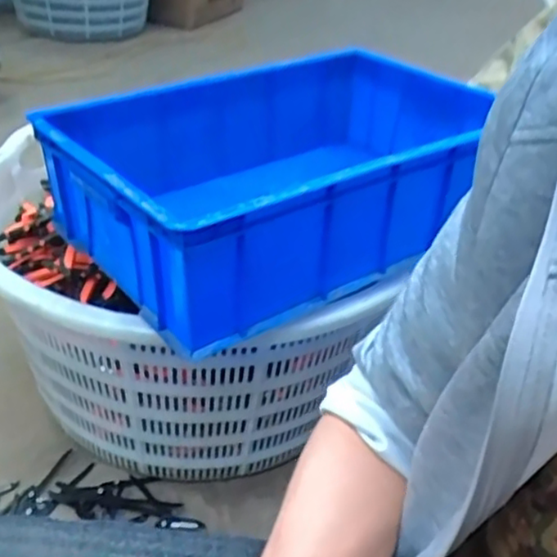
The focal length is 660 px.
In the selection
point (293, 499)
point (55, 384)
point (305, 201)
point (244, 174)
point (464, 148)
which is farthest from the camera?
point (244, 174)

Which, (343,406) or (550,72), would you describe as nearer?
(550,72)

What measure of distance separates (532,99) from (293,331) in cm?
42.9

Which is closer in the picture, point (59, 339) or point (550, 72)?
point (550, 72)

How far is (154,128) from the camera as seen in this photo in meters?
0.788

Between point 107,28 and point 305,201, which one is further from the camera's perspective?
point 107,28

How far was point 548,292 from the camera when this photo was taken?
22.9 centimetres

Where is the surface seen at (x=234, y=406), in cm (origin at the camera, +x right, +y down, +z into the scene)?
(-5.2, 15.0, 76.6)

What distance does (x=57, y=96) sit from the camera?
1991 millimetres

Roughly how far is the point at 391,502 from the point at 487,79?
4.838 feet

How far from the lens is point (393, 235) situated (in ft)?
2.274

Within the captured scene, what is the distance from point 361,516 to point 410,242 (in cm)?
41.5

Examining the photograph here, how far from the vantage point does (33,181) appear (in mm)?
936

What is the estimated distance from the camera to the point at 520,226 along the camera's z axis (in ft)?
0.875

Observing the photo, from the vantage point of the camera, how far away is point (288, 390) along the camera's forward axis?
2.568ft

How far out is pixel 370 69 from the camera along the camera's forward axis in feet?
3.044

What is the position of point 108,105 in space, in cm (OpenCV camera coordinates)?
(-19.7, -20.0, 75.1)

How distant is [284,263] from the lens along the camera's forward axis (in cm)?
61.0

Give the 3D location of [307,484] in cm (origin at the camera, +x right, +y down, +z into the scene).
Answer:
(1.5, 11.2, 35.8)

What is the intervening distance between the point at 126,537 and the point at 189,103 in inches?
22.15

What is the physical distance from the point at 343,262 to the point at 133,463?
411 mm

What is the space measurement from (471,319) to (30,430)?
78.0 cm

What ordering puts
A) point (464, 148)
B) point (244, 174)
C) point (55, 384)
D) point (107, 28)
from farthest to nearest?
point (107, 28)
point (244, 174)
point (55, 384)
point (464, 148)
